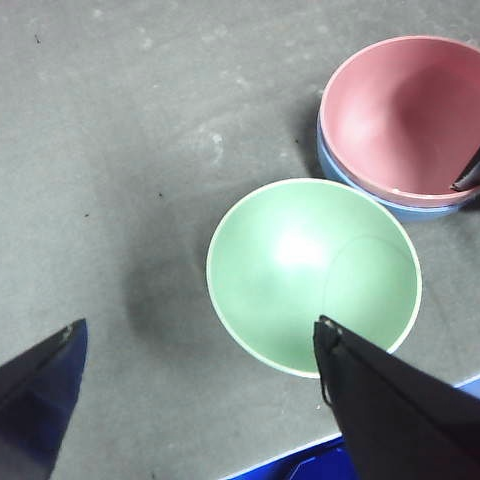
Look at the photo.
the green bowl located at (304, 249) approach depth from the gripper tips ... 24.4 centimeters
hand lateral shift for the green bowl ... right 8.8 centimeters
